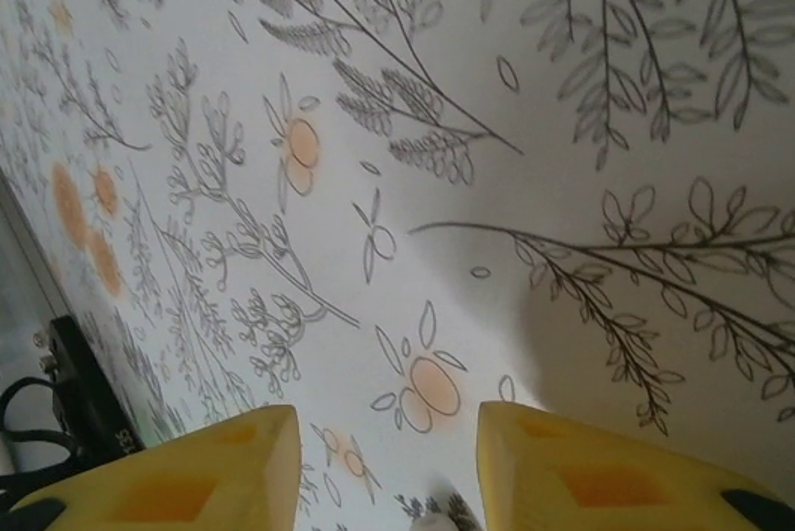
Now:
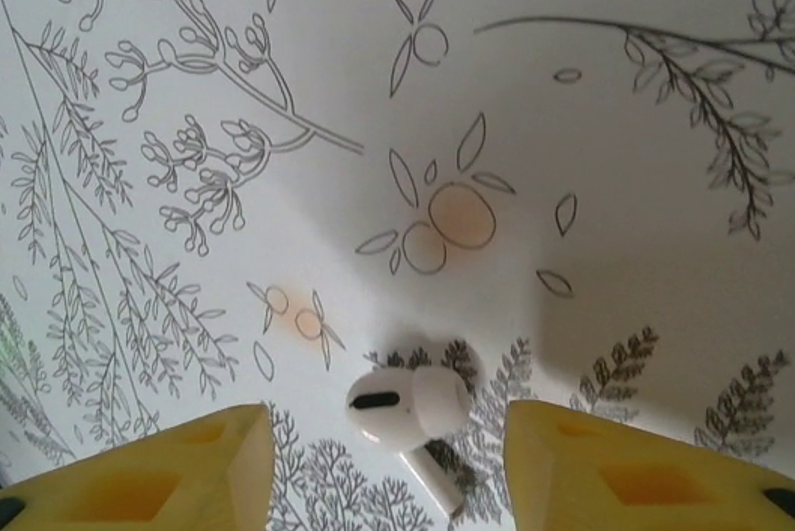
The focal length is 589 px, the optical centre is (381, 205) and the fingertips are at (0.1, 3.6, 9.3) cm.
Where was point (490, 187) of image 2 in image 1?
[448, 363]
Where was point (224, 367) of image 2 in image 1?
[309, 491]
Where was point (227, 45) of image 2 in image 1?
[264, 238]
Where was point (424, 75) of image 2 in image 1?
[385, 267]
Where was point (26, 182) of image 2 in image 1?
[176, 330]
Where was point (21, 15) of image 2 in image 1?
[155, 212]
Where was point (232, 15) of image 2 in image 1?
[262, 215]
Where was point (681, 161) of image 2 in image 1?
[583, 354]
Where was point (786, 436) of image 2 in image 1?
out of view
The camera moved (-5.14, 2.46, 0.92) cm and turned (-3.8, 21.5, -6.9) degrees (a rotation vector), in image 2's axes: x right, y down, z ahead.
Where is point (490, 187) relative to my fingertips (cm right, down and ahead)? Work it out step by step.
Same point in image 1: (448, 363)
Lens distortion: small
Corrected for the turn = (448, 363) rotated by (3.8, -21.5, 6.9) degrees = (206, 319)
Disparity in x = 206 - 490 = -284 px
Pixels from centre = 206 - 381 = -175 px
Depth = (focal length * move right - pixels from centre * move ahead) / disparity = (589 * (-5.14) - (-175) * 0.92) / (-284) = (-3027.46 - (-161)) / (-284) = -2866.46 / (-284) = 10.1 cm
Right of the camera = (x - centre x) * depth / focal length = (490 - 381) * 10.1 / 589 = 1.9 cm
Down from the camera = (y - centre y) * depth / focal length = (187 - 205) * 10.1 / 589 = -0.3 cm
Offset = (right, down, depth) - fingertips = (1.9, -0.3, 10.1) - (0.1, 3.6, 9.3) = (1.8, -3.9, 0.8) cm
Between the fingers? no
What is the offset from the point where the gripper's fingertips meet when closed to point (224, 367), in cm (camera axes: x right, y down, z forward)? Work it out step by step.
Same point in image 1: (309, 491)
Lens distortion: small
Corrected for the turn = (309, 491) rotated by (3.8, -21.5, 6.9) degrees = (31, 454)
Disparity in x = 31 - 224 = -193 px
Pixels from centre = 31 - 381 = -350 px
Depth = (focal length * move right - pixels from centre * move ahead) / disparity = (589 * (-5.14) - (-350) * 0.92) / (-193) = (-3027.46 - (-322)) / (-193) = -2705.46 / (-193) = 14.0 cm
Right of the camera = (x - centre x) * depth / focal length = (224 - 381) * 14.0 / 589 = -3.7 cm
Down from the camera = (y - centre y) * depth / focal length = (367 - 205) * 14.0 / 589 = 3.9 cm
Offset = (right, down, depth) - fingertips = (-3.7, 3.9, 14.0) - (0.1, 3.6, 9.3) = (-3.8, 0.3, 4.7) cm
Between the fingers? no
